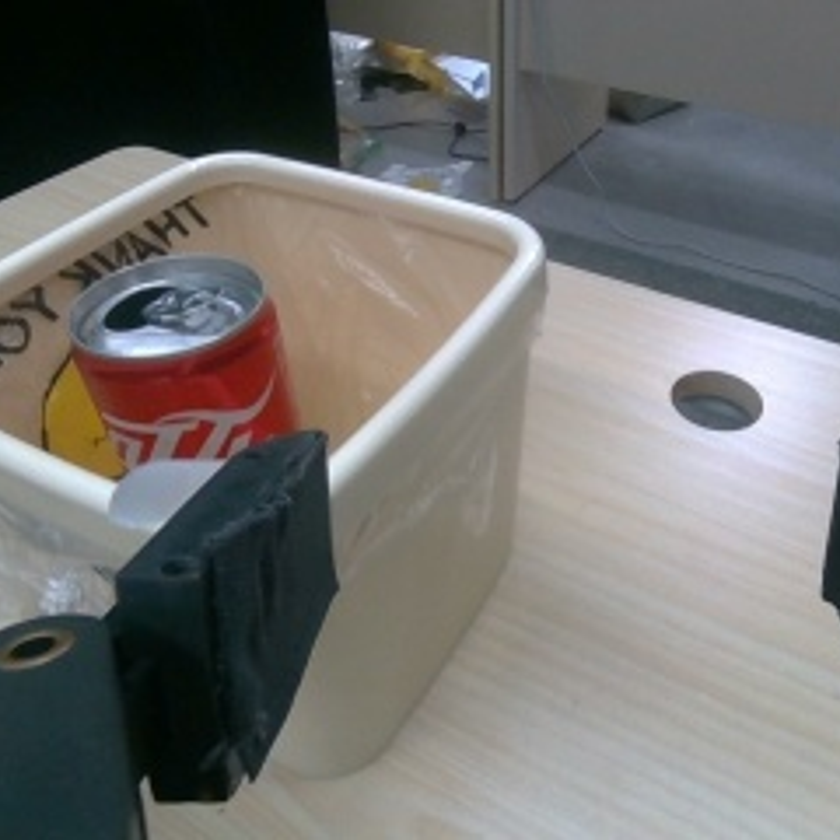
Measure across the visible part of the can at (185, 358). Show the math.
Real size ~ 5.2 cm
Opposite edges: (84, 378), (280, 340)
Size in pixels = sqrt((280 - 84)**2 + (378 - 340)**2) = 200 px
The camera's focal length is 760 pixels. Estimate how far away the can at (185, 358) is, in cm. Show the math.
Distance = focal length * real size / size in pixels = 760 * 5.2 / 200 = 19.8 cm
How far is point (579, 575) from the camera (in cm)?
33.1
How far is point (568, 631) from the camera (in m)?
0.312
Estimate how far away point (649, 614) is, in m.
0.317
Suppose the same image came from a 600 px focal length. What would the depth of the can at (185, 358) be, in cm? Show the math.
Distance = focal length * real size / size in pixels = 600 * 5.2 / 200 = 15.6 cm
